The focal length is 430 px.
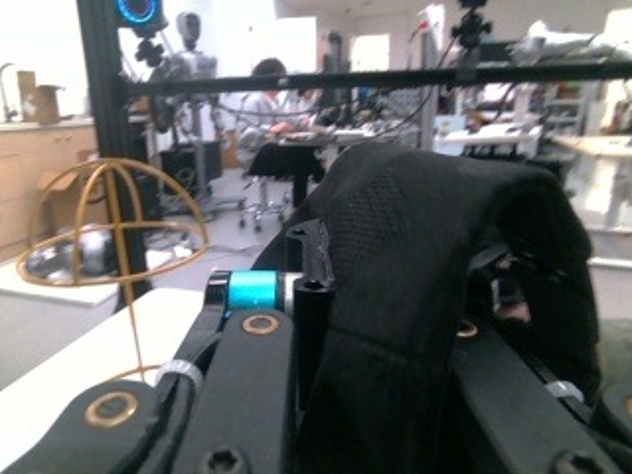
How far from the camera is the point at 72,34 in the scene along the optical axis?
132.76 inches

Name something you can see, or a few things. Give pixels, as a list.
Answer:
- cap fabric [425,257]

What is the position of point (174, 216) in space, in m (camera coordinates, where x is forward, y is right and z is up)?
(3.626, -1.219, 0.178)

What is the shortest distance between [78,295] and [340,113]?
1.83 m

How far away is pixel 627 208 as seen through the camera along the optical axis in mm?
3201

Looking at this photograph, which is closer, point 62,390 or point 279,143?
point 62,390

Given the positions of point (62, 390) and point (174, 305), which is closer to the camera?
point (62, 390)

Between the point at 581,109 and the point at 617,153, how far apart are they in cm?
131.9

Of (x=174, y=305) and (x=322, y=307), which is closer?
(x=322, y=307)

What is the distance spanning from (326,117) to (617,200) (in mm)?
2192

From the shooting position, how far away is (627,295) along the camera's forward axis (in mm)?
2386

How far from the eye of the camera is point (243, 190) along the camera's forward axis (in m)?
4.15

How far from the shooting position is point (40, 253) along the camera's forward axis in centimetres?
232.9

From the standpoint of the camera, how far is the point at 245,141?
9.621ft

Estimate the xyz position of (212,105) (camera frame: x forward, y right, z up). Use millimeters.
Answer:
(3569, -879, 1109)

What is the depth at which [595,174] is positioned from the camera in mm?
3326

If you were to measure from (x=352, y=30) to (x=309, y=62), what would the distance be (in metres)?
0.48

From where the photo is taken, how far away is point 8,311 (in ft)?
6.61
